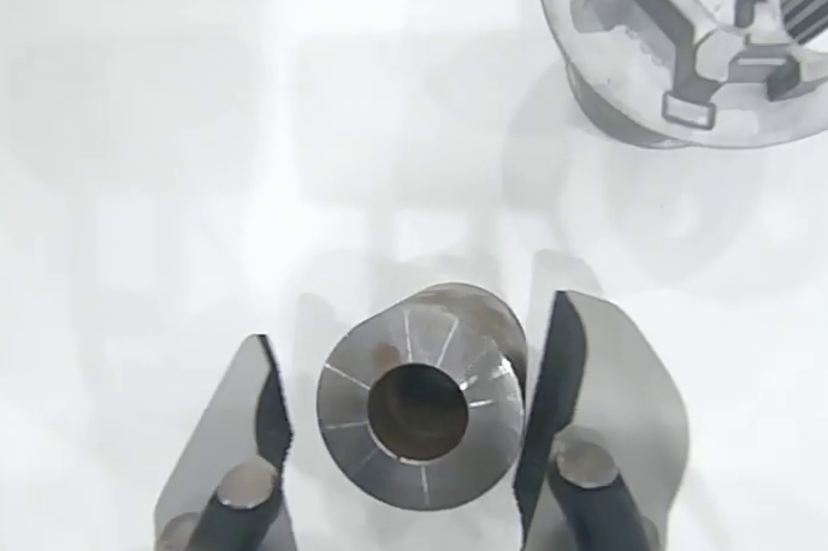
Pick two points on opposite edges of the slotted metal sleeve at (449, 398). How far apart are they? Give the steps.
Physical size ≈ 3.7 cm
Edges: (317, 398), (524, 398)
Apparent size = 524 − 317 = 207 px
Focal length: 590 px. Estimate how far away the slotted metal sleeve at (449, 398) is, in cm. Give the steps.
Depth = focal length × physical size / apparent size = 590 × 3.7 / 207 = 10.5 cm
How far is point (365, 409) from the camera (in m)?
0.105
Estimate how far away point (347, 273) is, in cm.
15.6
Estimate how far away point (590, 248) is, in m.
0.141
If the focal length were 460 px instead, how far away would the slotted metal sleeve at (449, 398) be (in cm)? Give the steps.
Depth = focal length × physical size / apparent size = 460 × 3.7 / 207 = 8.2 cm
